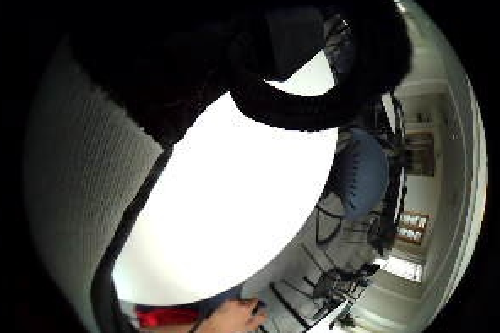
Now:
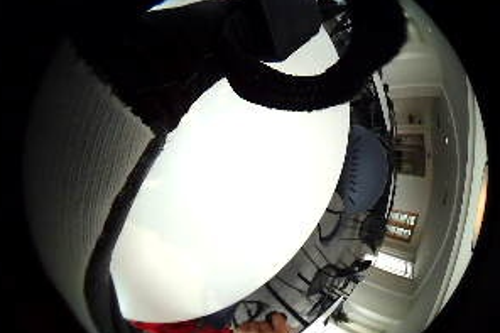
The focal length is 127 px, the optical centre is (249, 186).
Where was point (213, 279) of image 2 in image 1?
[200, 272]
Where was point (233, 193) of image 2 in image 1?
[211, 208]
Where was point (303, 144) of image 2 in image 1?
[275, 164]
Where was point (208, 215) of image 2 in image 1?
[193, 224]
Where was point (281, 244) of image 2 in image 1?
[257, 248]
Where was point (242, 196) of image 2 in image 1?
[218, 211]
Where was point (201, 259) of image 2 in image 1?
[190, 255]
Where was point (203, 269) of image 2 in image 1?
[191, 263]
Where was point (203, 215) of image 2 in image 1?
[190, 224]
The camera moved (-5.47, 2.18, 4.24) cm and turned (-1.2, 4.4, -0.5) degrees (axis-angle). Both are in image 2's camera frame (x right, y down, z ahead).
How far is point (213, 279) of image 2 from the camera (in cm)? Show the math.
Match in image 1: (200, 272)
Lens distortion: too large to triangulate
Depth by eye ≈ 14.2 cm
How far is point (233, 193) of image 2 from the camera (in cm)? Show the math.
Match in image 1: (211, 208)
Lens distortion: small
Corrected for the turn = (211, 208) rotated by (1.2, -4.4, 0.5) degrees = (200, 205)
Disparity in x = 200 - 233 = -33 px
Pixels from centre = 200 - 249 = -49 px
Depth = (focal length · move right - pixels from centre · move ahead) / disparity = (127 · (-5.47) - (-49) · 4.24) / (-33) = (-694.69 - (-207.76)) / (-33) = -486.93 / (-33) = 14.8 cm
